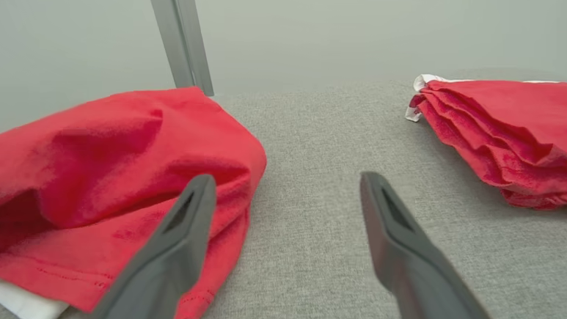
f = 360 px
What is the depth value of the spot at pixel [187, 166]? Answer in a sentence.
From the viewpoint of this photo, the spot at pixel [187, 166] is 21 cm away.

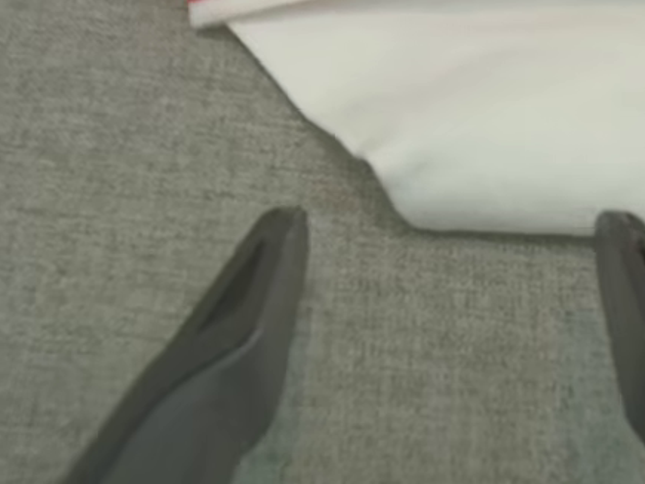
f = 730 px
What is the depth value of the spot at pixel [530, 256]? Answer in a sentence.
From the viewpoint of this photo, the spot at pixel [530, 256] is 12 cm away.

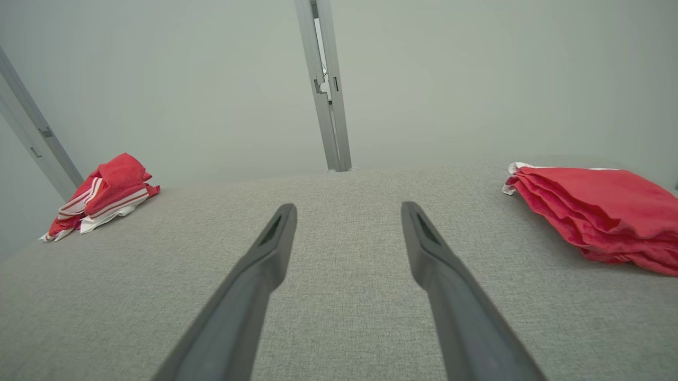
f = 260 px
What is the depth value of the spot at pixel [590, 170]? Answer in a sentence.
From the viewpoint of this photo, the spot at pixel [590, 170] is 31 cm away.

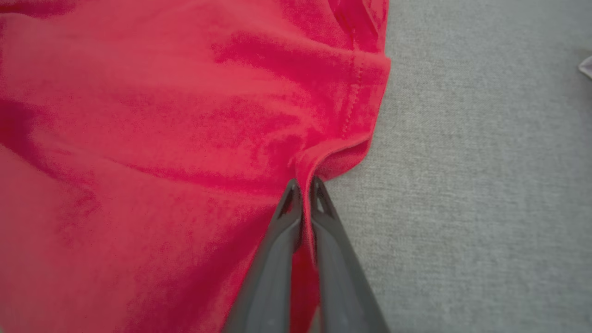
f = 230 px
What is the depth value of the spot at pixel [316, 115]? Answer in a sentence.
From the viewpoint of this photo, the spot at pixel [316, 115] is 11 cm away.

